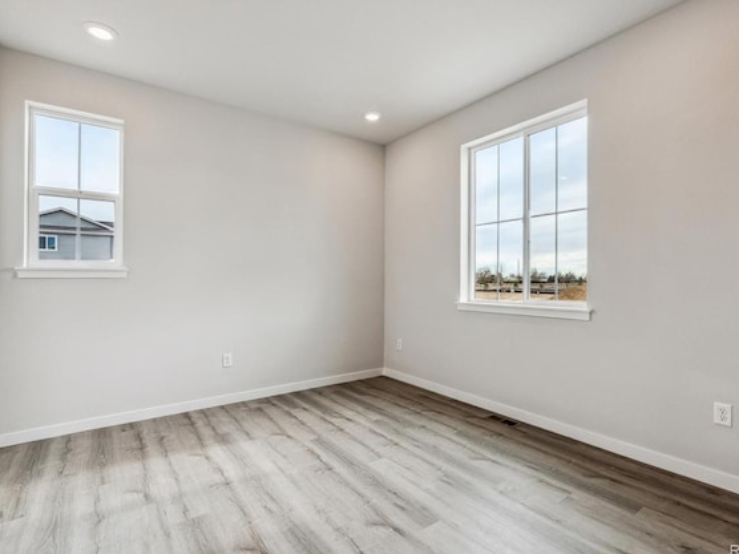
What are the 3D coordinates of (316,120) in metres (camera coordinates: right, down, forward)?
(-0.52, -1.59, 4.10)

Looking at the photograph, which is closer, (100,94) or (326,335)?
(100,94)

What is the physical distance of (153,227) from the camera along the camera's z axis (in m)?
3.42

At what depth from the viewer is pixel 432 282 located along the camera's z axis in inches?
162

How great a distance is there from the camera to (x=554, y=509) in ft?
6.38

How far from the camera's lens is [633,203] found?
249 centimetres

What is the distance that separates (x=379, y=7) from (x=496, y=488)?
2.85 meters

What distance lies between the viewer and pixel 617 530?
1760 millimetres

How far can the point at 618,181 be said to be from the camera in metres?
2.57

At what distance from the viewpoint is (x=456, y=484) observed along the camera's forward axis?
222 centimetres

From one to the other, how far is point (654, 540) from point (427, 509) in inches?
39.7

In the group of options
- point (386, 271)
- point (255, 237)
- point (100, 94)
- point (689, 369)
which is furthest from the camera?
point (386, 271)

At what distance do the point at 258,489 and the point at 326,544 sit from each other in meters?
0.63

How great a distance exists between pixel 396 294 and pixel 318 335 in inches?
39.5

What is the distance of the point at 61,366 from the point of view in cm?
308

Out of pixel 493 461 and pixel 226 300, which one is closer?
pixel 493 461

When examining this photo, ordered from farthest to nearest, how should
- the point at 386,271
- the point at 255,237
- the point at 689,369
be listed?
the point at 386,271 > the point at 255,237 > the point at 689,369

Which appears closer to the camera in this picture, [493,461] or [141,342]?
[493,461]

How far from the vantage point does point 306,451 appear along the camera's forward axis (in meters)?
2.69

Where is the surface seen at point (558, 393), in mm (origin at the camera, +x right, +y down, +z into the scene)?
(1412, 870, 2901)

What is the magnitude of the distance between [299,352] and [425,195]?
211 cm

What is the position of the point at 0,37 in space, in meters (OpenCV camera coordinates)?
(-2.43, -1.58, 2.79)

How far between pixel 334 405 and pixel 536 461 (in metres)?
1.81
